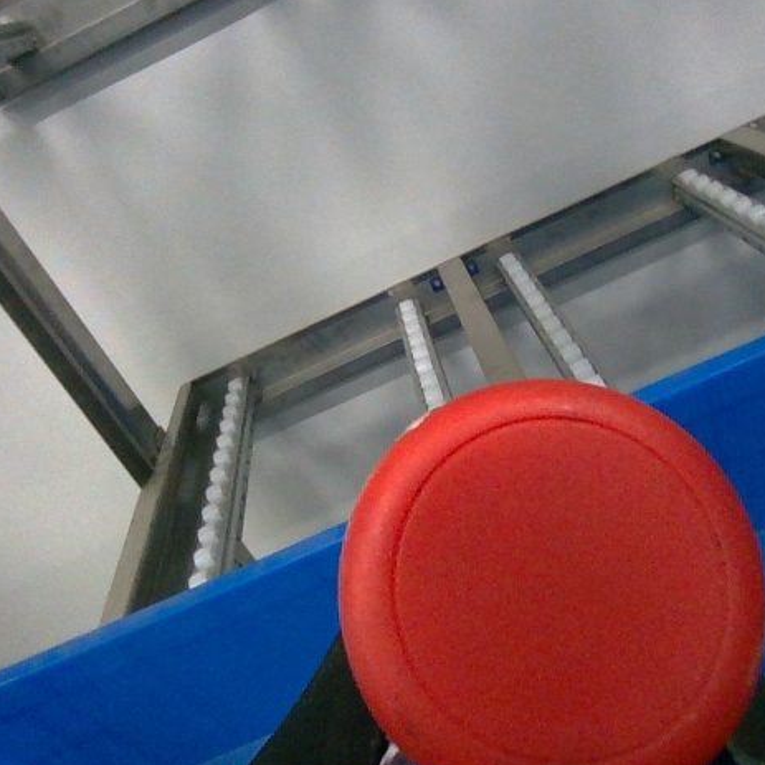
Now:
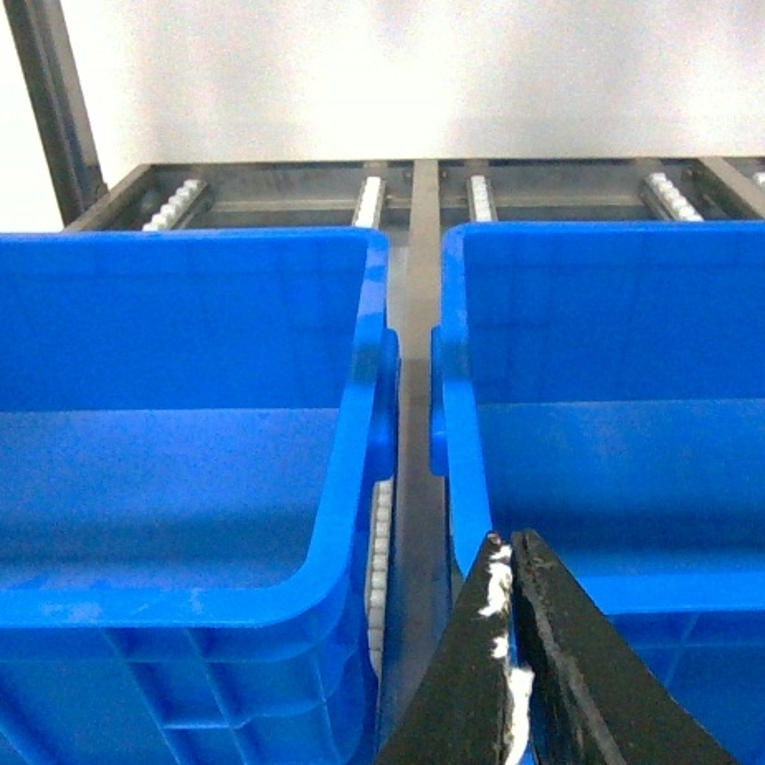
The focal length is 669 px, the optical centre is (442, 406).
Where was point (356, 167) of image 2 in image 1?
[382, 299]
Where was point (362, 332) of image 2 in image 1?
hidden
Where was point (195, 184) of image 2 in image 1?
[239, 383]
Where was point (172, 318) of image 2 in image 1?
[320, 628]
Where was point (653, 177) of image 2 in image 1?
[682, 177]
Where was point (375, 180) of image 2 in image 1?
[408, 305]
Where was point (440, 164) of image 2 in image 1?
[463, 260]
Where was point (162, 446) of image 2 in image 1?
hidden
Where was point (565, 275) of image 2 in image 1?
[732, 415]
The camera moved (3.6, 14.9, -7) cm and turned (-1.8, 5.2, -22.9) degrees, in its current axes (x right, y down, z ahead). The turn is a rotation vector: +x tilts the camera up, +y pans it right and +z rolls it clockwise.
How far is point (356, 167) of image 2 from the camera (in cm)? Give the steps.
Same point in image 1: (382, 299)
Lens distortion: small
With the camera's turn undone = (382, 299) rotated by (1.8, -5.2, 22.9) degrees = (373, 250)
Shift in y = 250 - 167 = 83 px
Pixels from centre = 250 - 406 = -156 px
Depth = (focal length · move down - pixels from centre · move ahead) / shift = (669 · 14.9 - (-156) · (-7)) / 83 = (9968.1 - 1092) / 83 = 8876.1 / 83 = 106.9 cm
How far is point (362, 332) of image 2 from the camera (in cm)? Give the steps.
Same point in image 1: hidden, so can't triangulate
Estimated depth ≈ 36.5 cm
